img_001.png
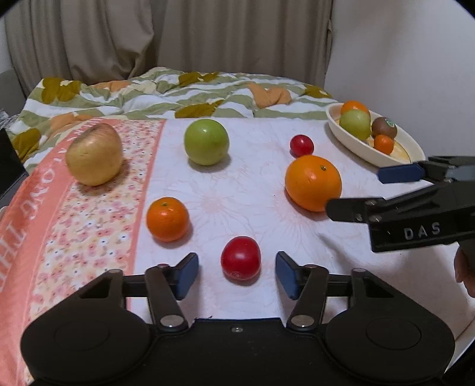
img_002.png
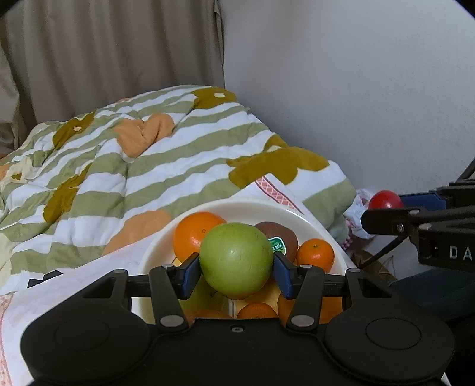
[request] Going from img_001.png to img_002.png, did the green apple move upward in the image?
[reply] no
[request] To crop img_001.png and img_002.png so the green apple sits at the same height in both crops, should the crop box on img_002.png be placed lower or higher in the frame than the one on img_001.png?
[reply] lower
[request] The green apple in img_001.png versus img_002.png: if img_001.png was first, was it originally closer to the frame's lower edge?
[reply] no
